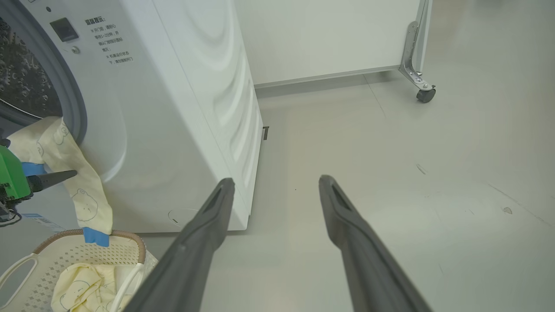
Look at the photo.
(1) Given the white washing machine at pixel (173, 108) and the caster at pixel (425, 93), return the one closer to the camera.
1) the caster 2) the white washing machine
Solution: 2) the white washing machine
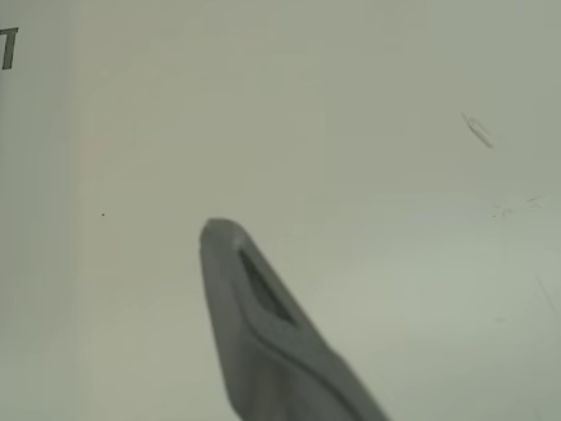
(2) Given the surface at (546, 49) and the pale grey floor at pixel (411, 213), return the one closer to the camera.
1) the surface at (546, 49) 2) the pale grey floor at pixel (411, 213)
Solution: 2) the pale grey floor at pixel (411, 213)
